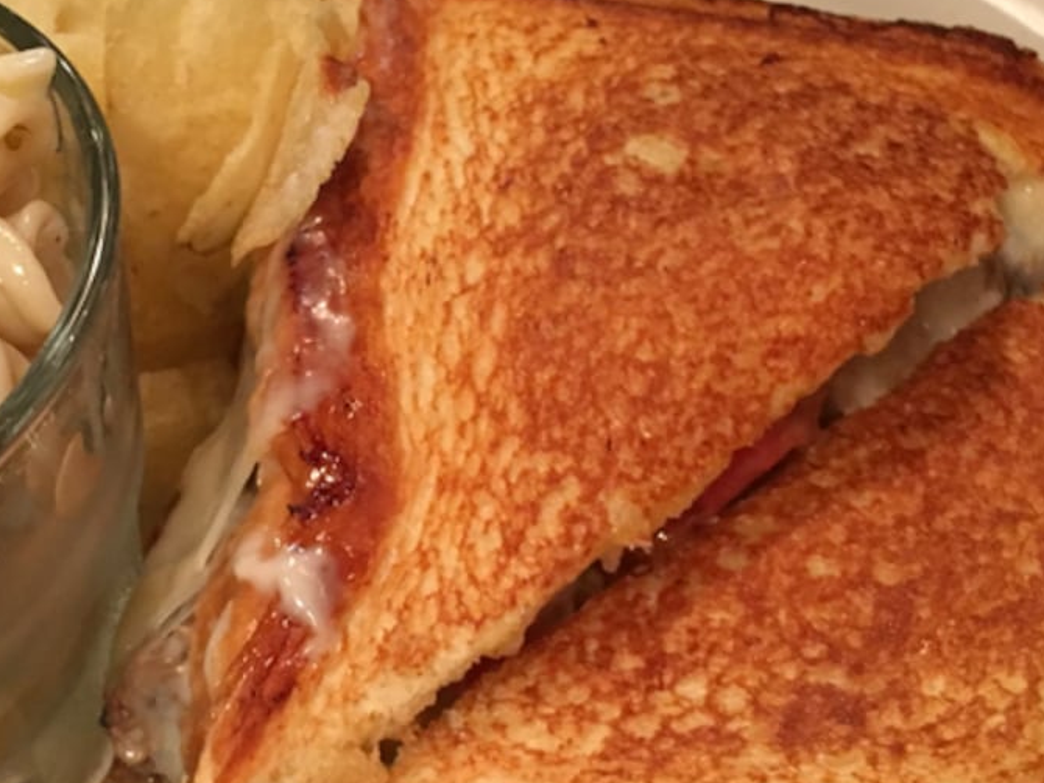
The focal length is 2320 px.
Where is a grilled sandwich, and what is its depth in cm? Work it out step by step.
Position in the image: (599, 314)
Edge pixels: (201, 637), (987, 38)
Apparent span = √((987 − 201)² + (637 − 38)²) = 988 px
Real span ≈ 10.8 cm
Distance = focal length × real span ÷ apparent span = 2320 × 10.8 ÷ 988 = 25.4 cm
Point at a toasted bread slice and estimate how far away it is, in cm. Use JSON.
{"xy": [966, 704], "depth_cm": 23.1}
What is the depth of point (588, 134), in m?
0.267
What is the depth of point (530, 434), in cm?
24.6
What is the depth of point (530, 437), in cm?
24.5
